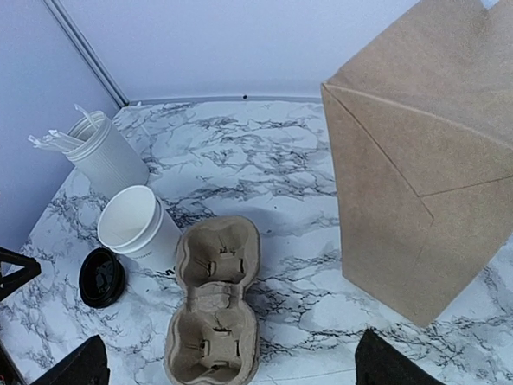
A puck slides from the black lid at [102, 272] horizontally toward the left border of the image. Will it go over the image's central vertical line?
a) no
b) yes
a

Which side should I shove the brown paper bag at [420, 107] from, right or left, so it slides out of the frame across the closer side edge?
a) right
b) left
b

